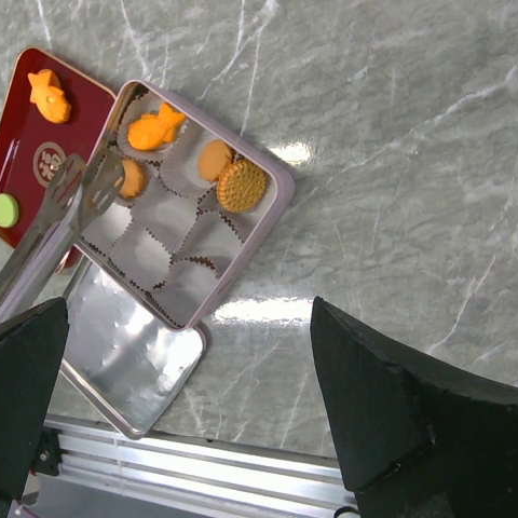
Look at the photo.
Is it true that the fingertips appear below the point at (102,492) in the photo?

no

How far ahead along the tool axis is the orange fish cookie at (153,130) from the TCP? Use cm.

around 28.8 cm

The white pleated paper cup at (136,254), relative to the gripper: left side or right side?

left

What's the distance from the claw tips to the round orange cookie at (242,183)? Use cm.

around 24.6 cm

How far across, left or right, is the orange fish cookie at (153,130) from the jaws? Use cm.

left: 4.5 cm

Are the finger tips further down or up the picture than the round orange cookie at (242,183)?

down

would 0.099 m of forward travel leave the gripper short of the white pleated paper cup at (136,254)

yes

